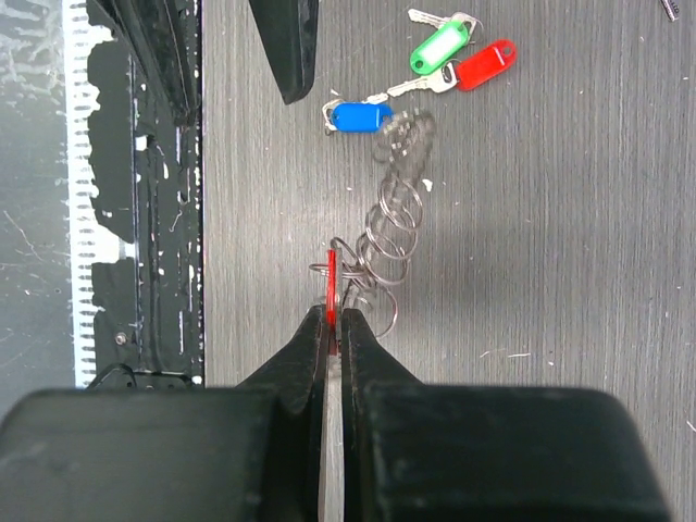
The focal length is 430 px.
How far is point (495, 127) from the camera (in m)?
0.329
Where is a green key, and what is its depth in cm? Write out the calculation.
Pixel: (431, 54)
Endpoints: (430, 37), (448, 57)
Apparent size = √((448 − 430)² + (57 − 37)²) = 27 px
Real size ≈ 2.1 cm
Distance = focal length × real size ÷ apparent size = 430 × 2.1 ÷ 27 = 33.4 cm
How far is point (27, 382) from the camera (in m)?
0.406
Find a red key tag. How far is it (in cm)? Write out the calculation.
Pixel: (489, 62)
Endpoints: (477, 52), (492, 76)
Apparent size = √((492 − 477)² + (76 − 52)²) = 28 px
Real size ≈ 2.1 cm
Distance = focal length × real size ÷ apparent size = 430 × 2.1 ÷ 28 = 32.2 cm
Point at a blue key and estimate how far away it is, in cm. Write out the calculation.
Pixel: (351, 116)
Endpoints: (331, 117), (389, 117)
Apparent size = 389 − 331 = 58 px
Real size ≈ 4.7 cm
Distance = focal length × real size ÷ apparent size = 430 × 4.7 ÷ 58 = 34.8 cm
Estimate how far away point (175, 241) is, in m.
0.375
